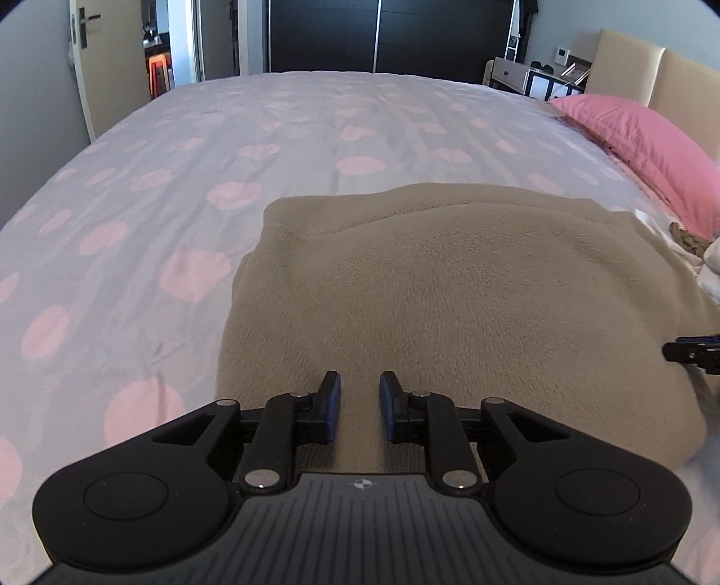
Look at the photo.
The surface at <584, 129> appears at a camera distance of 87 cm.
The z-distance from the camera to the surface at <458, 22> is 160 cm.
The photo places the surface at <122, 436> at a depth of 17 cm.
Looking through the camera, the surface at <562, 242> is about 21 cm away.
In this photo, of the surface at <519, 363> and the surface at <398, 398>, the one closer to the camera is the surface at <398, 398>.
